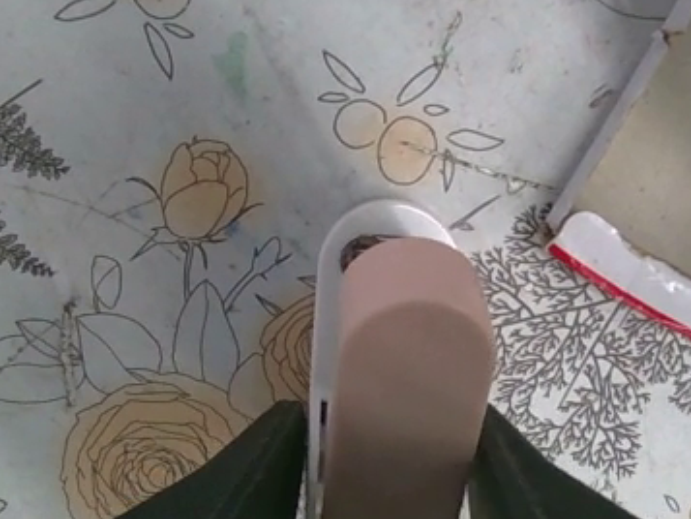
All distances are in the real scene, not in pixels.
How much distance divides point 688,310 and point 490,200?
0.142 ft

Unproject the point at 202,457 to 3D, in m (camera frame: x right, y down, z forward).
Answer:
(-0.029, 0.040, 0.150)

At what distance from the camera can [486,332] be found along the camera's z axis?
0.317 ft

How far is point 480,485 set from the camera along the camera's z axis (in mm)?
115

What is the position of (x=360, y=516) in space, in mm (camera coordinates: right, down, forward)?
(2, 40, 115)

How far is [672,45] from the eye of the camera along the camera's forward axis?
0.135 meters

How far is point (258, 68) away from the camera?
0.466ft

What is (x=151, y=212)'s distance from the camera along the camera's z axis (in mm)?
144

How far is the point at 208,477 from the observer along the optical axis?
4.04 inches

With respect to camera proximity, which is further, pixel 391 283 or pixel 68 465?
pixel 68 465

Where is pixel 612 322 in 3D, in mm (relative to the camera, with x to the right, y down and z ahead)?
(55, 13, 150)

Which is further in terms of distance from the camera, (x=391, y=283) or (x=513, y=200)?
(x=513, y=200)

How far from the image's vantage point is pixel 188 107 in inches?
5.61

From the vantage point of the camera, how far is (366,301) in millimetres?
98

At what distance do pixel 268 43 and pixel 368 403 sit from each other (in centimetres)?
7.2

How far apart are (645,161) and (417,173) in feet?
0.147

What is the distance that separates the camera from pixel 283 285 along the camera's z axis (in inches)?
5.78

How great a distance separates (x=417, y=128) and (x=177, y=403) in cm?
7.1

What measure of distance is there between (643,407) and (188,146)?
10.5 centimetres

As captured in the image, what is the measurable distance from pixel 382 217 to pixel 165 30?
51mm

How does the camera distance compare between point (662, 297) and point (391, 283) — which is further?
point (662, 297)
